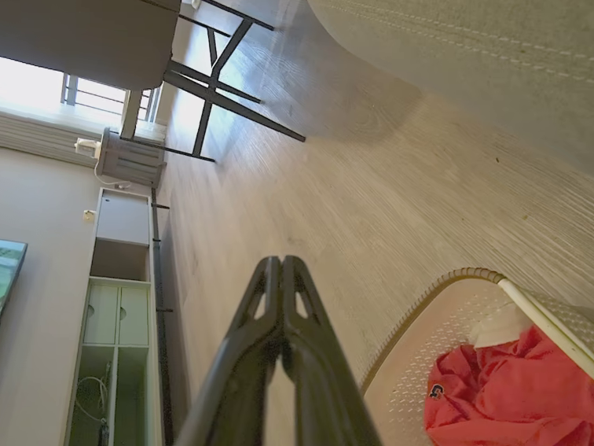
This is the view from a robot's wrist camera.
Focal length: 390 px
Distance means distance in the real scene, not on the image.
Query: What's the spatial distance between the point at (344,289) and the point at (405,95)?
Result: 0.41m
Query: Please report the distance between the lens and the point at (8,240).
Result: 2.45m
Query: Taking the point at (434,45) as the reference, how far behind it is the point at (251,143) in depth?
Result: 1.23m
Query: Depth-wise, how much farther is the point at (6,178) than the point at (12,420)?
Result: 1.37m
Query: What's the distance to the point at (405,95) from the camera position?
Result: 0.75m
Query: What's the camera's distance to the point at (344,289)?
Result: 0.83m
